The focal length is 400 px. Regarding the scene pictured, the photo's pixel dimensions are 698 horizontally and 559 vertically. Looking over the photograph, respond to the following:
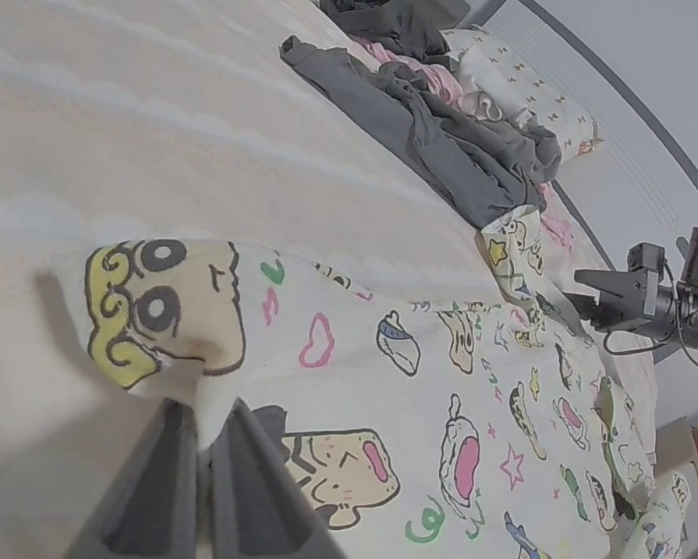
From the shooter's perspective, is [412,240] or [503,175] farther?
[503,175]

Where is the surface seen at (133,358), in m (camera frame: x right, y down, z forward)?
(-0.043, 0.018, 0.076)

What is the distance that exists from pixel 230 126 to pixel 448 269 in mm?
186

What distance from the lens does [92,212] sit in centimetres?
11.0

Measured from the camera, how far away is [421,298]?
0.25 metres

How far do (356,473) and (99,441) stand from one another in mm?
80

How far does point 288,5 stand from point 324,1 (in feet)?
0.48

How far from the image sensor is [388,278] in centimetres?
23.2

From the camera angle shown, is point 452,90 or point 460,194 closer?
point 460,194

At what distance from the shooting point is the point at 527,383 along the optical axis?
0.27m

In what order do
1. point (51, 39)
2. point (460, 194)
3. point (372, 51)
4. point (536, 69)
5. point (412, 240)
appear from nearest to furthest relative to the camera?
point (51, 39)
point (412, 240)
point (460, 194)
point (372, 51)
point (536, 69)

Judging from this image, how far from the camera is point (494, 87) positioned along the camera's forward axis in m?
0.64

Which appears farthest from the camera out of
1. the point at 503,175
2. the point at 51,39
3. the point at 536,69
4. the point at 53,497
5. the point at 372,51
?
the point at 536,69

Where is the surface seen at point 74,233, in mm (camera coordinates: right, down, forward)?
(-81, -11, 102)

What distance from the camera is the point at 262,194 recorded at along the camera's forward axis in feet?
0.61

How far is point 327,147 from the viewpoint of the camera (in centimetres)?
26.9

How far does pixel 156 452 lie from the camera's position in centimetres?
6.6

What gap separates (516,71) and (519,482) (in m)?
1.60

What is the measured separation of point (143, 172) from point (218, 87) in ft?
0.34

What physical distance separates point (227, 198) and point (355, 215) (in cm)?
9.6

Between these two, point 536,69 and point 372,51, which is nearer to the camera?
point 372,51

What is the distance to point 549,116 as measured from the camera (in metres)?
1.34

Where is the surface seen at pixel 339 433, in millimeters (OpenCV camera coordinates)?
(-1, 50, 134)
